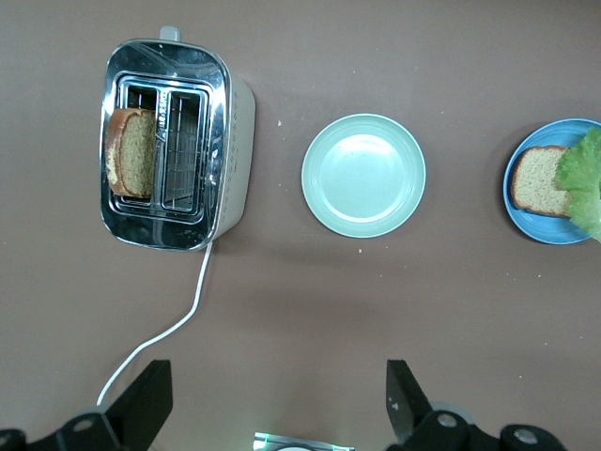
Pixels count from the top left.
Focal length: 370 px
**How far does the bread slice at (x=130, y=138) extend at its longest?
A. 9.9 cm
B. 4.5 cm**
A.

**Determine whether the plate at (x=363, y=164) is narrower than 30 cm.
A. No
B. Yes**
B.

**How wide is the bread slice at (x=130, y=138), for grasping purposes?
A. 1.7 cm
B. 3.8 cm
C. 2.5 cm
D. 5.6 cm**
D.

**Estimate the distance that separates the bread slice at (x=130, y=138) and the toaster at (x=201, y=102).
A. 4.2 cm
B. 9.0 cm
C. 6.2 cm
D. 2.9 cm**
B.

